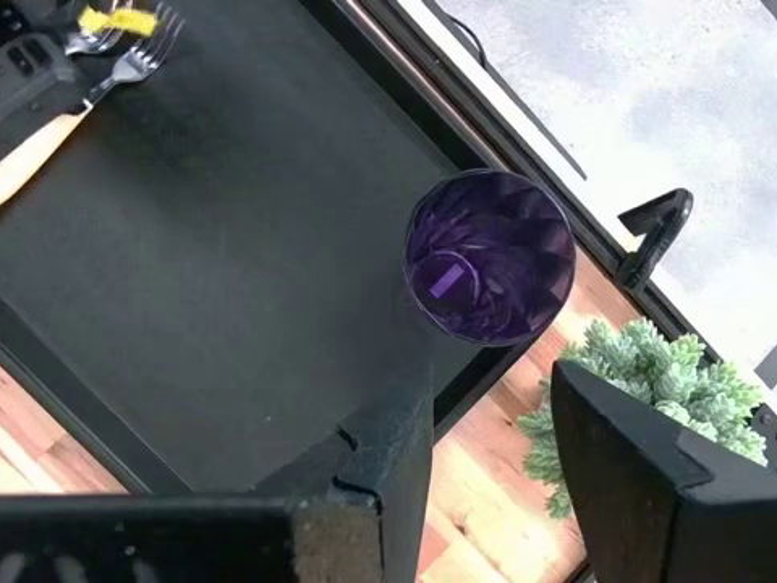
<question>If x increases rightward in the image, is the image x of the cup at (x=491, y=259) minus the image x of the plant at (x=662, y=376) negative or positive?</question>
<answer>negative</answer>
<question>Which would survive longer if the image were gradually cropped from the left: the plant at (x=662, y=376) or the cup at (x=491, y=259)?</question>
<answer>the plant</answer>
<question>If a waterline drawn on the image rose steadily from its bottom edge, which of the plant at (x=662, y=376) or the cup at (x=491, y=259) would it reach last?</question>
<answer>the cup</answer>
